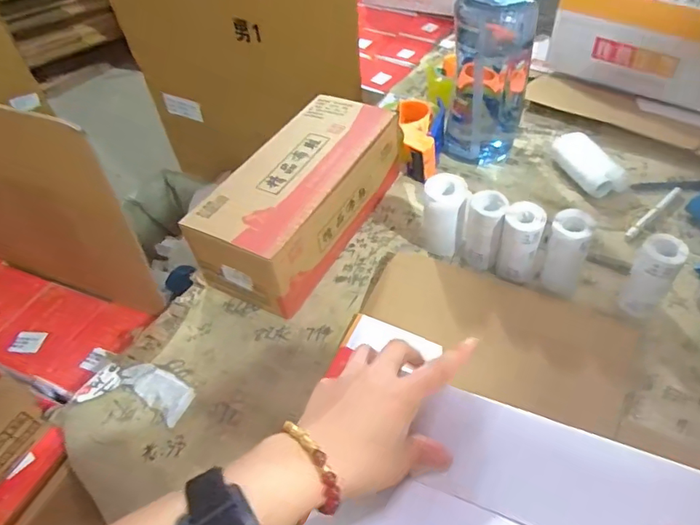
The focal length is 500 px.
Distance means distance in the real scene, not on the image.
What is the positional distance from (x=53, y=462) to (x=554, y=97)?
3.017ft

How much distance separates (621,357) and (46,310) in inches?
29.44

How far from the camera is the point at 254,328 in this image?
0.60 m

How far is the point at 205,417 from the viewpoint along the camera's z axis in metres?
0.54

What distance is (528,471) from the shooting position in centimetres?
34.8

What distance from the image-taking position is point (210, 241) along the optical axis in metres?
0.57

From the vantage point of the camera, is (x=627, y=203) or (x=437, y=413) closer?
(x=437, y=413)

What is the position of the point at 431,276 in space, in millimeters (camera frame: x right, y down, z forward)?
(101, 17, 603)

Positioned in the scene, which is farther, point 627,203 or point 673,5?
point 673,5

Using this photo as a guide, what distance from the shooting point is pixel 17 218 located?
82.3 centimetres

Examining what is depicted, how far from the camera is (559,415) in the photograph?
1.601 feet

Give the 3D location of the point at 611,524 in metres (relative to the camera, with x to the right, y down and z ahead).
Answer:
(0.178, 0.178, 0.329)

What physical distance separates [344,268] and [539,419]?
0.35 meters

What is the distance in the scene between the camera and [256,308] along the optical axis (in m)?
0.61

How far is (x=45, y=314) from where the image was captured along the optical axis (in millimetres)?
719

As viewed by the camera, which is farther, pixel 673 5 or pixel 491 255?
pixel 673 5

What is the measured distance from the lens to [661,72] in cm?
82.1

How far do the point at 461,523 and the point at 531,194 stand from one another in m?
0.51

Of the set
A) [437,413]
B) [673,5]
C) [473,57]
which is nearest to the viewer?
[437,413]

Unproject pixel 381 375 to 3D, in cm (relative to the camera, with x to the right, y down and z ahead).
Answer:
(2.3, 7.8, 34.7)

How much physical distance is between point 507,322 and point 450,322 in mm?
65

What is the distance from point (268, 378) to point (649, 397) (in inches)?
15.89

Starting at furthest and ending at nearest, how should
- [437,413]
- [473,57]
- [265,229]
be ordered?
[473,57] → [265,229] → [437,413]
